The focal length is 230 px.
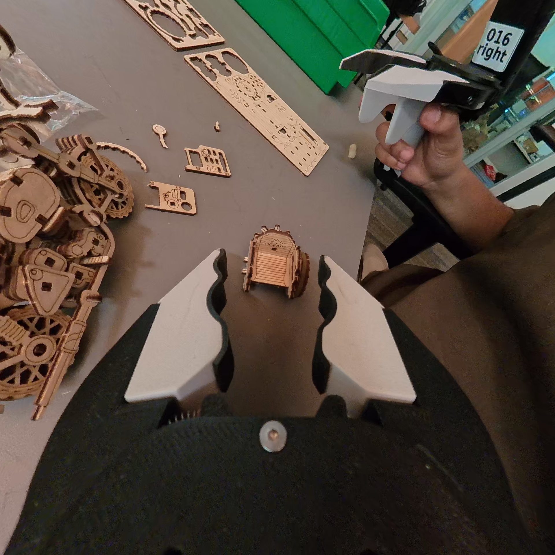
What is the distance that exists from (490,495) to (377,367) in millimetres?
31

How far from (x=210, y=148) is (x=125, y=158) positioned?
6.9 cm

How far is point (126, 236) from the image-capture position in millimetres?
140

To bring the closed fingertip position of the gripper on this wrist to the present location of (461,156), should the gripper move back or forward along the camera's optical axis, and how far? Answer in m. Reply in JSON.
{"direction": "forward", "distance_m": 0.125}

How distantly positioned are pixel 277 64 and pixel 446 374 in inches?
17.10

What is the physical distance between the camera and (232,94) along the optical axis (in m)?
0.247

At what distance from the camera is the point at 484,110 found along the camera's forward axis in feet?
0.854

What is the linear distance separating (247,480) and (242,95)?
0.321 metres

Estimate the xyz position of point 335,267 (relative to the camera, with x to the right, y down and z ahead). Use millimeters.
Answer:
(29, -5, 117)

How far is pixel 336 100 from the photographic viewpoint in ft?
1.316

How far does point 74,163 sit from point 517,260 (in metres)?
0.334

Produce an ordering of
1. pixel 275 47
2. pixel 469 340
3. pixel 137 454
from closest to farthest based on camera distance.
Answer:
pixel 137 454 < pixel 469 340 < pixel 275 47

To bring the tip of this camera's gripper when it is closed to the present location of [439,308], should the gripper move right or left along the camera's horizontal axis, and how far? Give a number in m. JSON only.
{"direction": "right", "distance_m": 0.160}

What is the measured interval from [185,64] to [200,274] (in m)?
0.245

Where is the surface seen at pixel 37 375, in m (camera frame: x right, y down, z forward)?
(-0.092, 0.037, 0.090)

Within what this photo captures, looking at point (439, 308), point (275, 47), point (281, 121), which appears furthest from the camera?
point (275, 47)

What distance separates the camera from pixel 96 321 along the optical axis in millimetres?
117

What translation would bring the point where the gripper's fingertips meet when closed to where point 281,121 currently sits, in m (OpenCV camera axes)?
(0.004, -0.171, 0.125)

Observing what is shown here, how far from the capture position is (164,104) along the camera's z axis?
19.6 centimetres

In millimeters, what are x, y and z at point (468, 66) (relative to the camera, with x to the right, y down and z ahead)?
(194, -215, 237)

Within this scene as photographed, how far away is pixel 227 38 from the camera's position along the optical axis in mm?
290

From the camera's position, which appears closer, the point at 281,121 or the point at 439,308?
the point at 439,308

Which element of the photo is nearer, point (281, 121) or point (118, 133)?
point (118, 133)

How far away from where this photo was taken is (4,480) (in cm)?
8.5

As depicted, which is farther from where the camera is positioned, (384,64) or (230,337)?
(384,64)

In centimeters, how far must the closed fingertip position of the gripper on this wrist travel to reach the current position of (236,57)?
28.8

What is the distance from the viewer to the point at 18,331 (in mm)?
83
